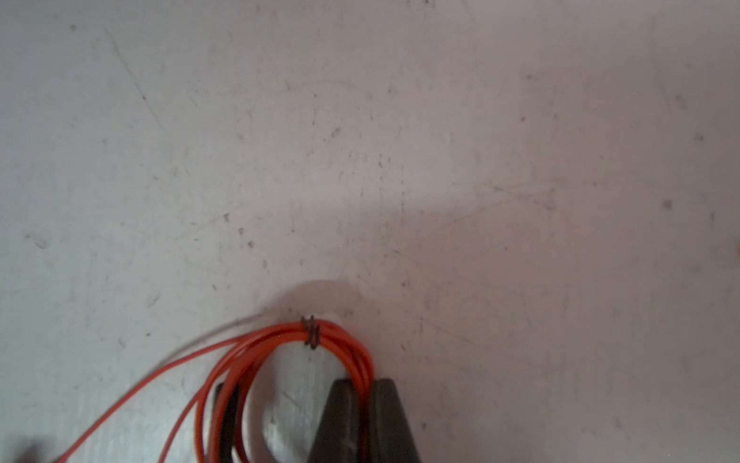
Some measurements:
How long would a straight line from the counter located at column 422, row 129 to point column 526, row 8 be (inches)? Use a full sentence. The estimated distance from point column 526, row 8 to the counter located at column 422, row 129 is 2.0 inches.
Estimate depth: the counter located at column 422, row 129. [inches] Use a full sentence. The counter located at column 422, row 129 has a depth from the camera of 4.0 inches.
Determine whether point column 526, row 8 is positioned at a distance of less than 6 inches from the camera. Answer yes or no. Yes.
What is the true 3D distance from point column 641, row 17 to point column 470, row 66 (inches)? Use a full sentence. The actual distance between point column 641, row 17 and point column 470, row 66 is close to 2.2 inches.
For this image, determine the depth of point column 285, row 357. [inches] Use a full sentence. Point column 285, row 357 lies at roughly 4.0 inches from the camera.
